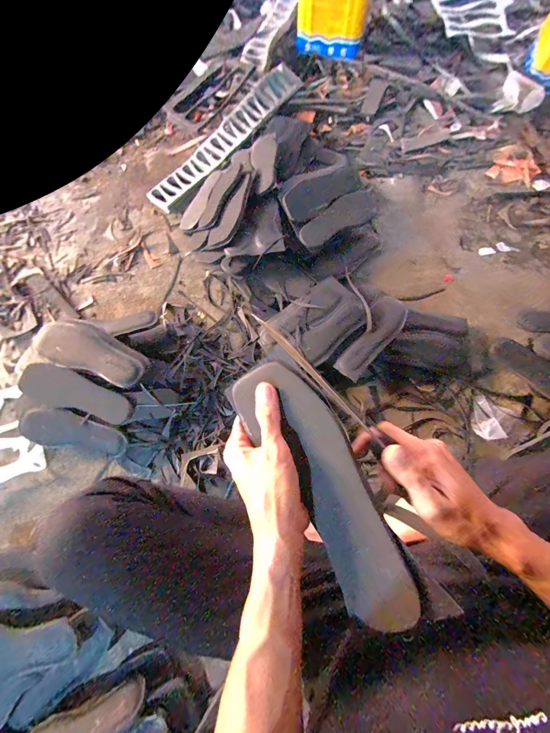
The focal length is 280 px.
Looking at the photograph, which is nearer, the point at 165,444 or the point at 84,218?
the point at 165,444

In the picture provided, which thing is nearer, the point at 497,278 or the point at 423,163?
the point at 497,278

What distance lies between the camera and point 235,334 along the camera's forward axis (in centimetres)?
73.5

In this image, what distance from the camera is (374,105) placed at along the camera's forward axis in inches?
38.65

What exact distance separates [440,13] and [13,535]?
210.5 centimetres

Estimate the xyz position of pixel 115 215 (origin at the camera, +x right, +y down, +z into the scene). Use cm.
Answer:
(-50.0, -47.3, 87.0)

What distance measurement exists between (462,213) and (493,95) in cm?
46.0

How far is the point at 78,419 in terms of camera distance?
0.619 metres

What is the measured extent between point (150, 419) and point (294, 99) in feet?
3.624

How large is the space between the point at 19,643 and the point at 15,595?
0.077 m

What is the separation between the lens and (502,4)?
980 millimetres

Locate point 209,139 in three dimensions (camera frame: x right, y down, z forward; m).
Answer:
(-0.214, -0.742, 0.908)

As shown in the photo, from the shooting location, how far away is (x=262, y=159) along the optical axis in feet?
2.657

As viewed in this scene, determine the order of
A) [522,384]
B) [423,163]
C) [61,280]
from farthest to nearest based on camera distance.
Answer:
[423,163]
[61,280]
[522,384]

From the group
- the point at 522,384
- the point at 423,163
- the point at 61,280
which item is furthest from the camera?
the point at 423,163

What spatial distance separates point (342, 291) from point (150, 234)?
608mm

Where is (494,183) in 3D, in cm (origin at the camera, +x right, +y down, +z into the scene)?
(69.6, -58.1, 88.2)

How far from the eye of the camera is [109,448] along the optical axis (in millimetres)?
624

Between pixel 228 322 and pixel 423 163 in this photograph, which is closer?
pixel 228 322

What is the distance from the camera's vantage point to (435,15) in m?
1.040

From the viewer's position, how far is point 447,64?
0.990 m

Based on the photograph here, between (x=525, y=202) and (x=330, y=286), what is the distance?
0.685m

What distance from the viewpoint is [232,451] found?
0.289m
